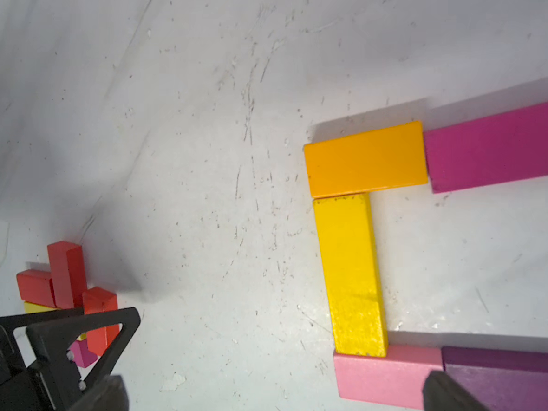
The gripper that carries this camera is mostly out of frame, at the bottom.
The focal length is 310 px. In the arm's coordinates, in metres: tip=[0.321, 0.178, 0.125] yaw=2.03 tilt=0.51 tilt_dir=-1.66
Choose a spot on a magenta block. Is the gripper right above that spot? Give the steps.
Magenta block: at (533, 142)
Spot straight below the gripper: (346, 275)
Gap right in the picture ≈ 0.076 m
Gap up in the picture ≈ 0.070 m
Picture right, in the arm's axes = (cos(yaw), sin(yaw)) = (cos(2.03), sin(2.03)) = (-0.443, 0.896)
Picture up, in the arm's axes = (-sin(yaw), cos(yaw)) = (-0.896, -0.443)
Move = gap right × picture right + gap up × picture up = 0.076 × (-0.443, 0.896) + 0.070 × (-0.896, -0.443) = (-0.096, 0.037) m
Target = tip + move = (0.321, 0.178) + (-0.096, 0.037) = (0.225, 0.215) m
Distance to move = √((-0.096)² + 0.037²) = 0.103 m
Lined up (within 0.02 m)? 0.103 ≥ 0.02, so no
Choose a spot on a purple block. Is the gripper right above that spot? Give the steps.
Purple block: at (533, 388)
Spot straight below the gripper: (346, 275)
Gap right in the picture ≈ 0.092 m
Gap up in the picture ≈ -0.039 m
Picture right, in the arm's axes = (cos(yaw), sin(yaw)) = (cos(2.03), sin(2.03)) = (-0.443, 0.896)
Picture up, in the arm's axes = (-sin(yaw), cos(yaw)) = (-0.896, -0.443)
Move = gap right × picture right + gap up × picture up = 0.092 × (-0.443, 0.896) + (-0.039) × (-0.896, -0.443) = (-0.006, 0.100) m
Target = tip + move = (0.321, 0.178) + (-0.006, 0.100) = (0.315, 0.278) m
Distance to move = √((-0.006)² + 0.100²) = 0.100 m
Lined up (within 0.02 m)? 0.100 ≥ 0.02, so no
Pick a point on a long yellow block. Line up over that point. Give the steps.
Long yellow block: at (344, 225)
Spot straight below the gripper: (346, 275)
Gap right in the picture ≈ -0.002 m
Gap up in the picture ≈ 0.027 m
Picture right, in the arm's axes = (cos(yaw), sin(yaw)) = (cos(2.03), sin(2.03)) = (-0.443, 0.896)
Picture up, in the arm's axes = (-sin(yaw), cos(yaw)) = (-0.896, -0.443)
Move = gap right × picture right + gap up × picture up = -0.002 × (-0.443, 0.896) + 0.027 × (-0.896, -0.443) = (-0.023, -0.014) m
Target = tip + move = (0.321, 0.178) + (-0.023, -0.014) = (0.298, 0.164) m
Distance to move = √((-0.023)² + (-0.014)²) = 0.027 m
Lined up to begin with (within 0.02 m)? 0.027 ≥ 0.02, so no
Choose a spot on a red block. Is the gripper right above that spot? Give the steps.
Red block: at (65, 254)
Spot straight below the gripper: (346, 275)
Gap right in the picture ≈ -0.257 m
Gap up in the picture ≈ -0.027 m (as if seen from straight overhead; perspective puts the point's pixel above the landing spot)
Picture right, in the arm's axes = (cos(yaw), sin(yaw)) = (cos(2.03), sin(2.03)) = (-0.443, 0.896)
Picture up, in the arm's axes = (-sin(yaw), cos(yaw)) = (-0.896, -0.443)
Move = gap right × picture right + gap up × picture up = -0.257 × (-0.443, 0.896) + (-0.027) × (-0.896, -0.443) = (0.138, -0.218) m
Target = tip + move = (0.321, 0.178) + (0.138, -0.218) = (0.459, -0.040) m
Distance to move = √(0.138² + (-0.218)²) = 0.258 m
Lined up (within 0.02 m)? 0.258 ≥ 0.02, so no
